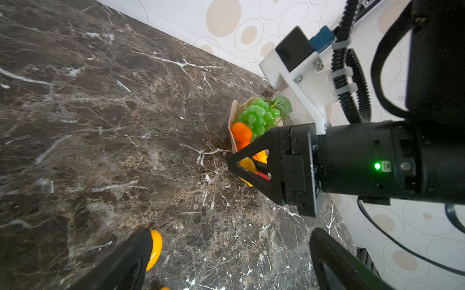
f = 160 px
Seen from the wrist camera, the lit green indicator light @ column 377, row 166 is offset from the fingertips by four inches right.
Laterally, the black actuator housing @ column 352, row 155 lies away from the gripper tips by four inches right.
To line up on the lit green indicator light @ column 377, row 166, the camera view shows the gripper should go up.
